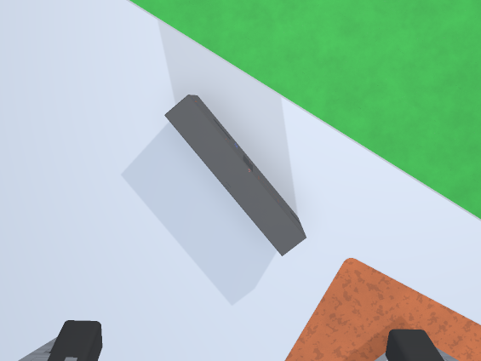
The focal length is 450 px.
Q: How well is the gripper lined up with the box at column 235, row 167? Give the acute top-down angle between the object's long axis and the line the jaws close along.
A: 49 degrees.
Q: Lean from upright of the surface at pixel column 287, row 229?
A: 90 degrees.
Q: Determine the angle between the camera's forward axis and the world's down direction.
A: 10 degrees.
